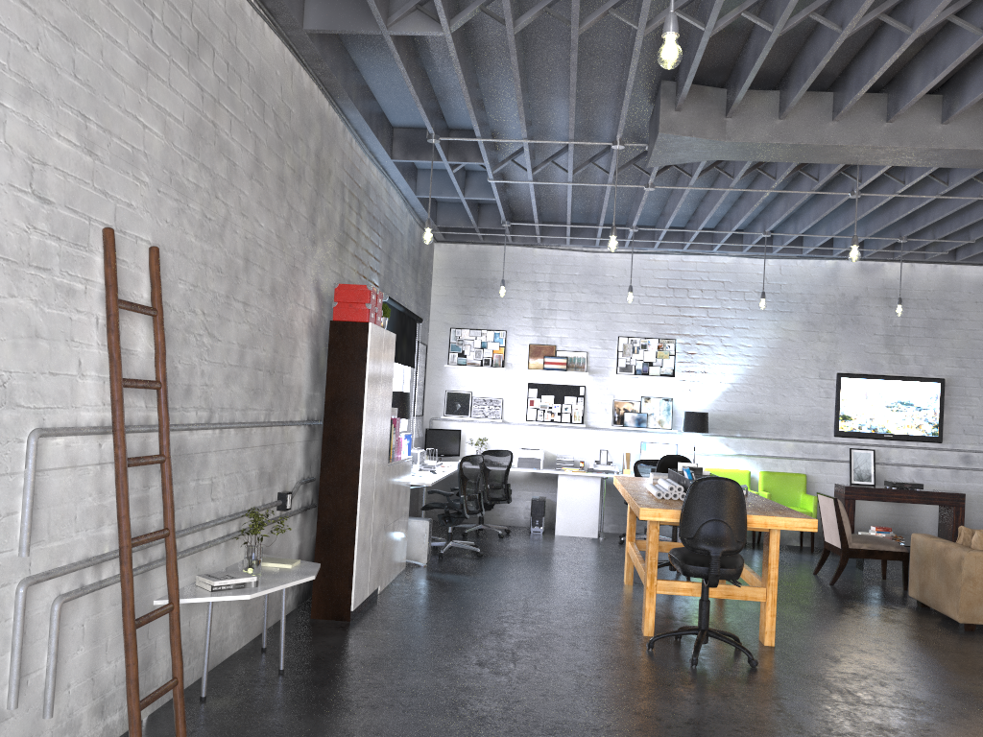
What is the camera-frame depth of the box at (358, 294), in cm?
597.9
